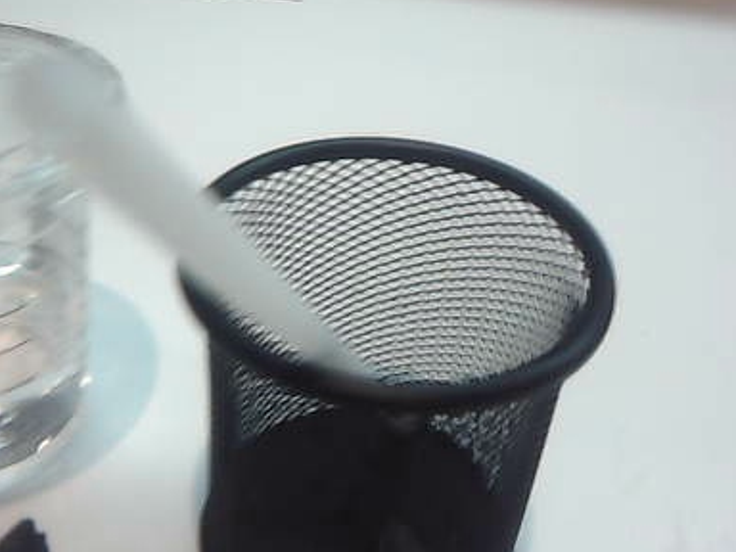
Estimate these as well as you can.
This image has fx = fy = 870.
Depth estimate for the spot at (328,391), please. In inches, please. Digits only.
6.0

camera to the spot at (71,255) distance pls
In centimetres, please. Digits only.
21.1

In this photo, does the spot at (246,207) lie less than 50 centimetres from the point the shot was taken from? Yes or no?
Yes.

